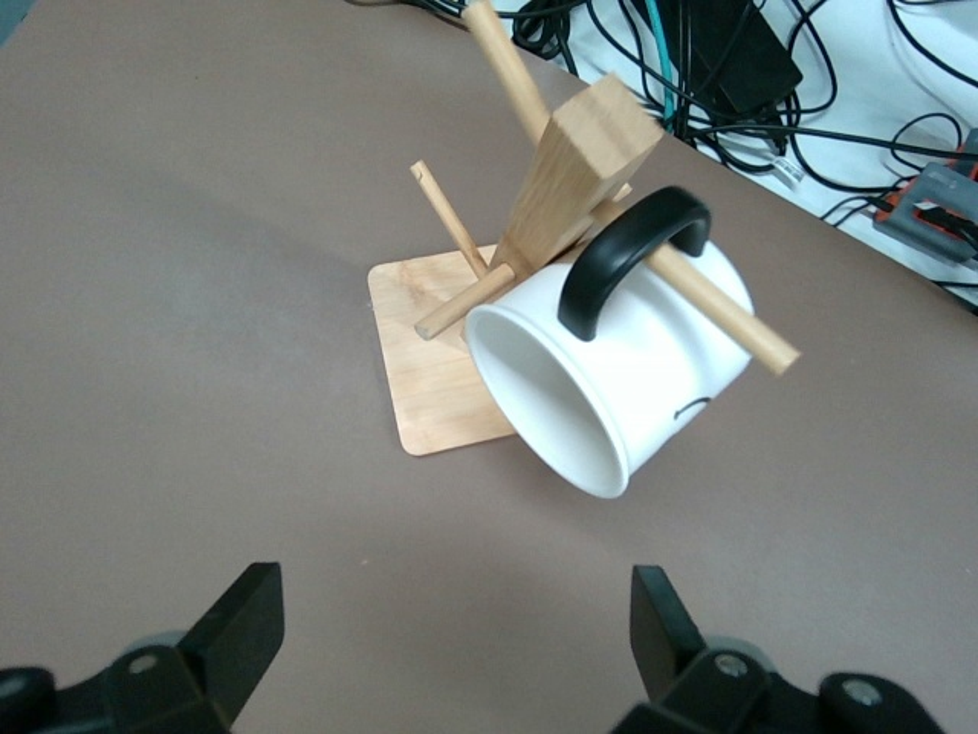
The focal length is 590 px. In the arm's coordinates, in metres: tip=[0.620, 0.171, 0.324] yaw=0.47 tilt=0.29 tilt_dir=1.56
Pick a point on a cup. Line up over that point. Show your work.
Cup: at (619, 375)
Going straight down, the gripper lands at: (429, 518)
Offset right in the picture ~ 0.059 m
Offset up in the picture ~ 0.068 m
Picture right, in the arm's axes = (cos(yaw), sin(yaw)) = (cos(0.47), sin(0.47)) = (0.892, 0.453)
Picture up, in the arm's axes = (-sin(yaw), cos(yaw)) = (-0.453, 0.892)
Move = offset right * picture right + offset up * picture up = 0.059 * (0.892, 0.453) + 0.068 * (-0.453, 0.892) = (0.022, 0.087) m
Target = tip + move = (0.620, 0.171) + (0.022, 0.087) = (0.642, 0.258) m
Length of the move = sqrt(0.022**2 + 0.087**2) = 0.090 m
Lined up before the move (within 0.02 m)? 0.090 >= 0.02, so no
